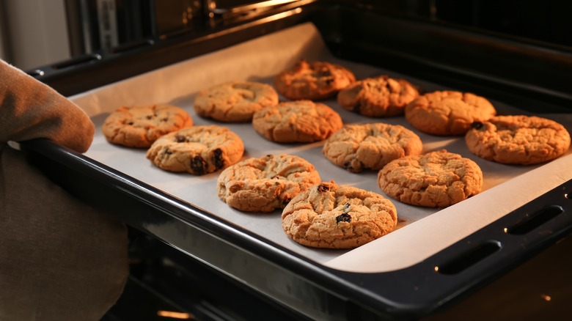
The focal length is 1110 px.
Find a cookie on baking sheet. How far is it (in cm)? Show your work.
Pixel: (337, 217)
Edges: (281, 217), (396, 215)
Size in pixels = √((396 - 281)² + (217 - 215)²) = 115 px
True size ≈ 8.4 cm
Distance = focal length × true size / size in pixels = 1110 × 8.4 / 115 = 81.1 cm
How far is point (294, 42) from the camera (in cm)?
116.3
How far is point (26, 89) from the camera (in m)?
0.864
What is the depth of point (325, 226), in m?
0.803
